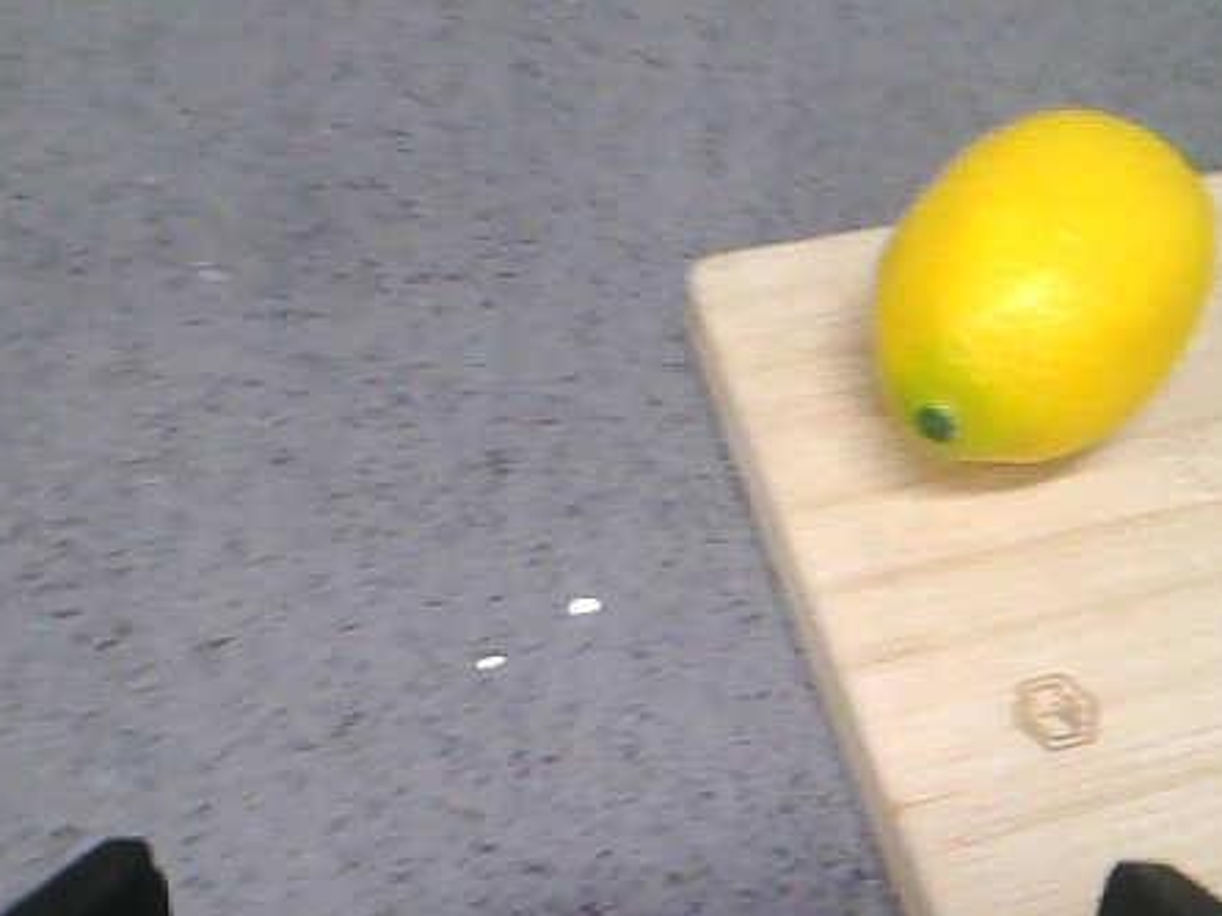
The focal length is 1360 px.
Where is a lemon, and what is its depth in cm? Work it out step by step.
Pixel: (1041, 285)
Edges: (906, 424), (1177, 153)
Size in the image = sqrt((1177 - 906)**2 + (424 - 153)**2) = 383 px
True size ~ 7.7 cm
Depth = focal length * true size / size in the image = 1360 * 7.7 / 383 = 27.3 cm
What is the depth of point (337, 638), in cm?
29.5
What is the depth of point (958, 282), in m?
0.266
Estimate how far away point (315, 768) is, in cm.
27.9
